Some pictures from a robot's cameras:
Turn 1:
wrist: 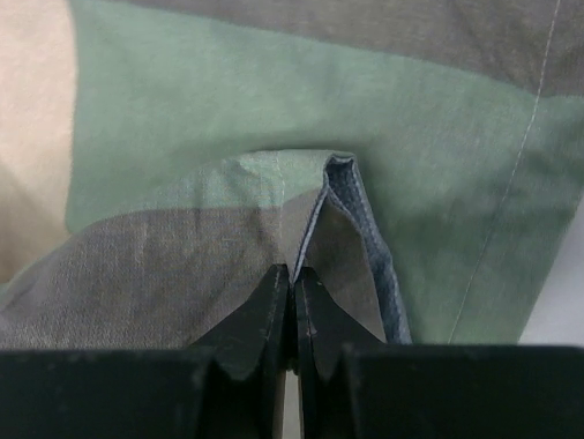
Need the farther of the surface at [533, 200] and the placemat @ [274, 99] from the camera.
placemat @ [274, 99]
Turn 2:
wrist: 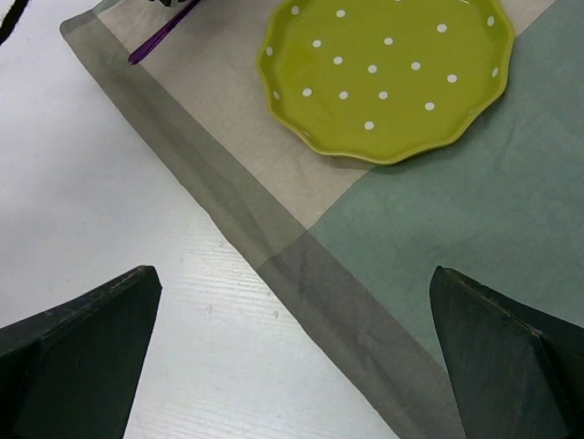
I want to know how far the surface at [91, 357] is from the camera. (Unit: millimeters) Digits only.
102
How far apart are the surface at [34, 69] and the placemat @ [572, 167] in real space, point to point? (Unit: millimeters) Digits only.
495
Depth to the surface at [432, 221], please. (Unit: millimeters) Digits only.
319
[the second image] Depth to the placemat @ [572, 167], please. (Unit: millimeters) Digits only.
309
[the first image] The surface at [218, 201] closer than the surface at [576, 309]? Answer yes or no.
No
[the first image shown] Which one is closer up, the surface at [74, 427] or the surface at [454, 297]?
surface at [74, 427]
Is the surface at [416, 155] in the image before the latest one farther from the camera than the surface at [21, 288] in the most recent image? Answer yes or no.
No
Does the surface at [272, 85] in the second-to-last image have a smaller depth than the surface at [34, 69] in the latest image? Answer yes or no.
Yes
